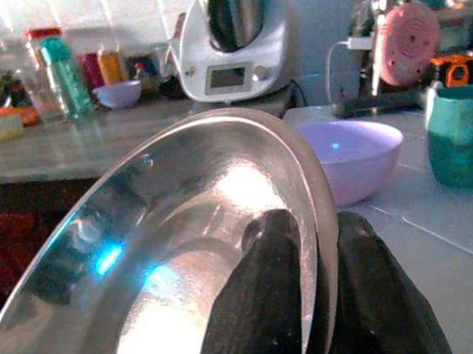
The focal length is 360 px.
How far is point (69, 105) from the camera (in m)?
0.93
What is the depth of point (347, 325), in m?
0.07
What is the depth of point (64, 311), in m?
0.17
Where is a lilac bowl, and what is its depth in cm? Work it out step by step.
Location: (120, 95)
Edge pixels: (99, 99), (140, 91)
Size in pixels = sqrt((140 - 99)^2 + (99 - 91)^2) = 42 px
Physical size ≈ 11.9 cm
Distance from the camera = focal length * physical size / size in pixels = 360 * 11.9 / 42 = 102.0 cm
